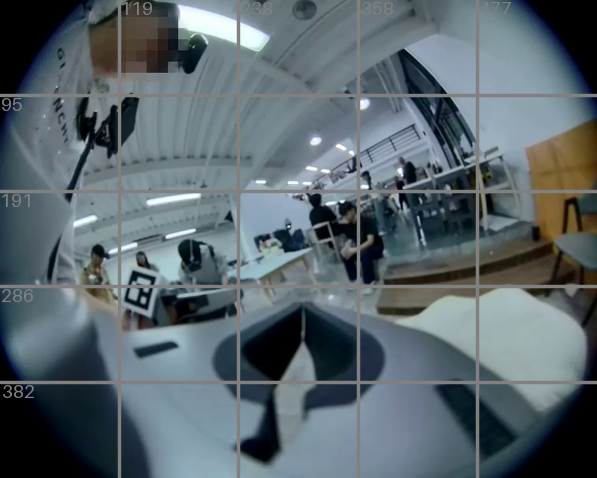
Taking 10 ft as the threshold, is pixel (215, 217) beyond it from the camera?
yes
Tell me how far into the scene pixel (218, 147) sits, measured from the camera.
6.7 ft
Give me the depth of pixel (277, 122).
6.4 ft
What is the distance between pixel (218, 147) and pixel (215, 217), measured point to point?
11.1 ft
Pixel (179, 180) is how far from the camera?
7.7 ft
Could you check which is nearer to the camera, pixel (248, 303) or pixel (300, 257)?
pixel (300, 257)
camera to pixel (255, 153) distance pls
8.5 ft
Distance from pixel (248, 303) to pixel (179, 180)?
9.7 ft
